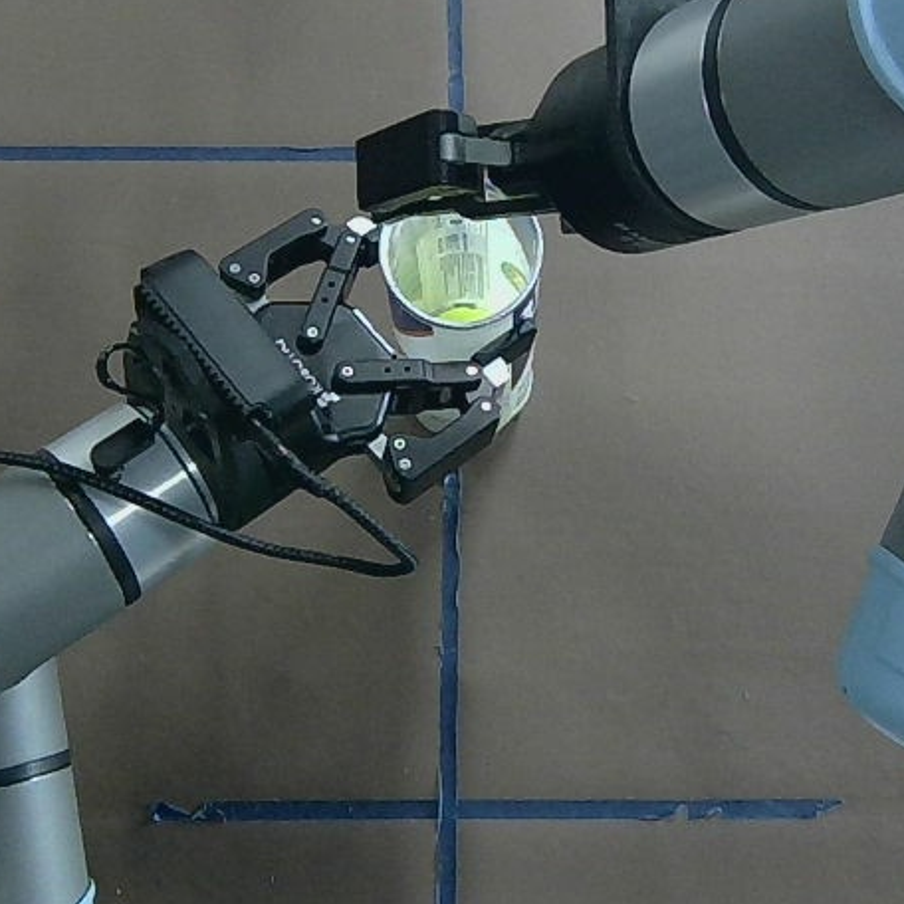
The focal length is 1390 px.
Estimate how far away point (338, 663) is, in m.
0.784
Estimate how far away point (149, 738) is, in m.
0.767
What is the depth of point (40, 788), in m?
0.619
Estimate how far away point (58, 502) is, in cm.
54.9
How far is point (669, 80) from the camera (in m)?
0.413
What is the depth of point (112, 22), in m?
0.930
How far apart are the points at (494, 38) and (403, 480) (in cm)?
41.2
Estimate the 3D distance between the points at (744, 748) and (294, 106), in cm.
48.4
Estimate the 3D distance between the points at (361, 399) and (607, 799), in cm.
29.2
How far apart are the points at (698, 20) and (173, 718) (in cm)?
53.1
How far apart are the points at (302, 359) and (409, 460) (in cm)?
6.9
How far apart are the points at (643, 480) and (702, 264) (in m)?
0.146
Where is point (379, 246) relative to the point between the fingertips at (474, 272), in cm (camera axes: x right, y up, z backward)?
-4.4, 1.1, 3.0
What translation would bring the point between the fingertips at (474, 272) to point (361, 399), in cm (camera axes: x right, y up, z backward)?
-5.0, -5.9, 5.8
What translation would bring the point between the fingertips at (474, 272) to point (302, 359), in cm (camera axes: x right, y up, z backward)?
-7.8, -4.1, 5.3
